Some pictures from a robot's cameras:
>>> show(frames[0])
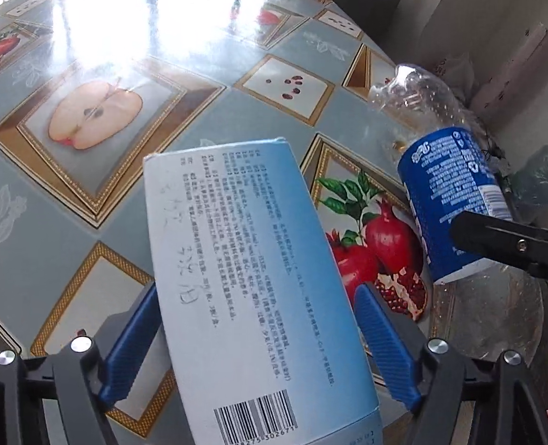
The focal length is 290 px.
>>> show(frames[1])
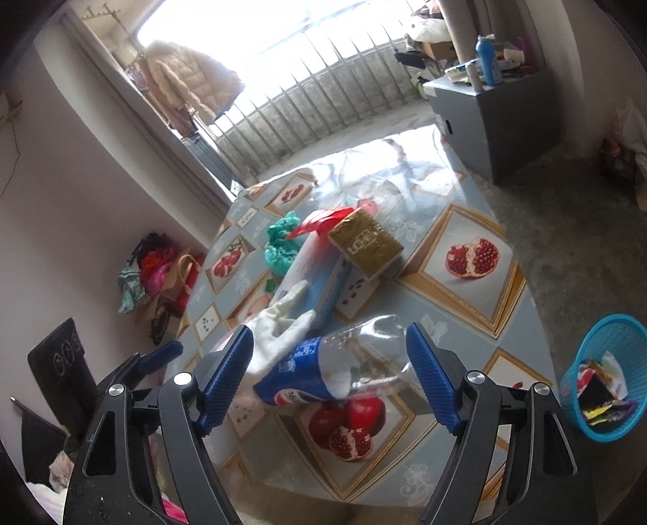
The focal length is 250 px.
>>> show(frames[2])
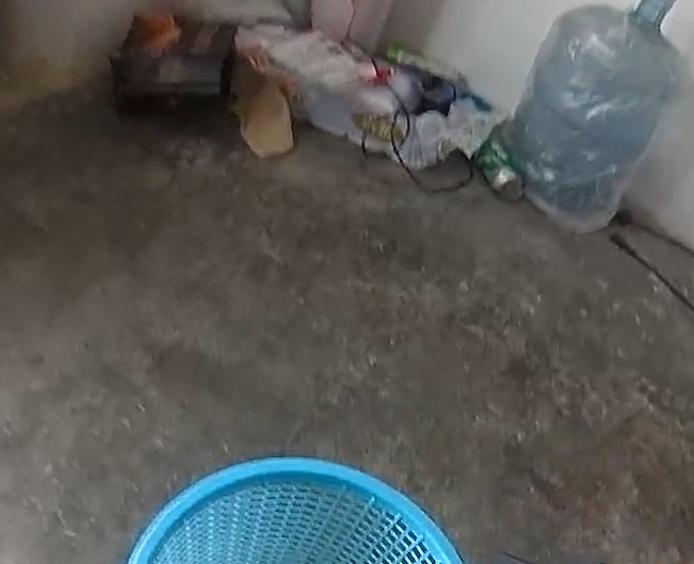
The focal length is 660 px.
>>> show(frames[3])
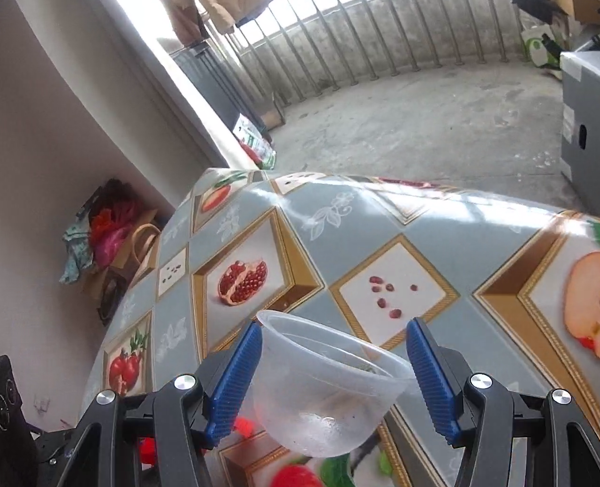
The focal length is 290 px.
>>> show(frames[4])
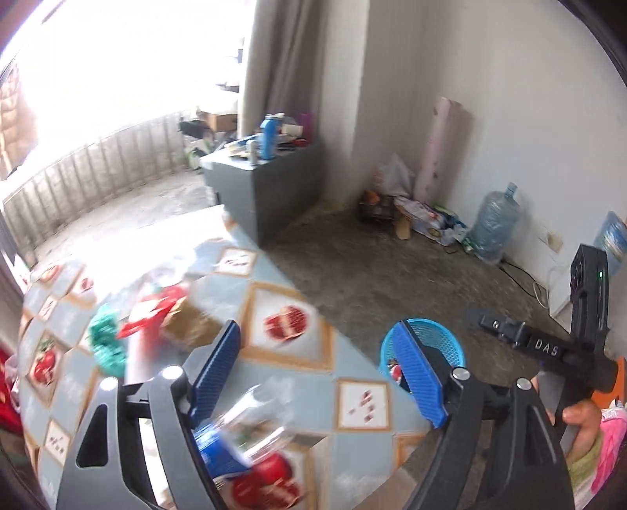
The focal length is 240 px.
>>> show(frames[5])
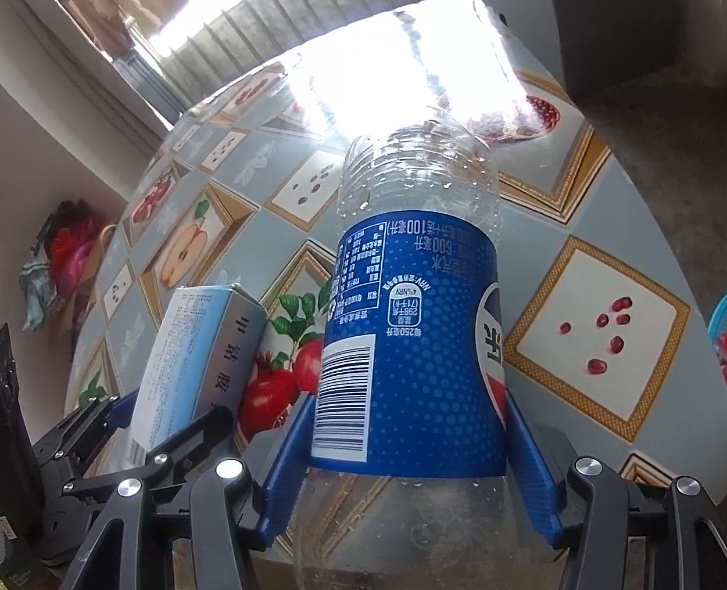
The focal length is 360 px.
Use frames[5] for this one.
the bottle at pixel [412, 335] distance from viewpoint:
9.2 cm
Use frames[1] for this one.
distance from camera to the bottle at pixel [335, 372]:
18.7 cm
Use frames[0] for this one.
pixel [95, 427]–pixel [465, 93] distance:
171.7 cm
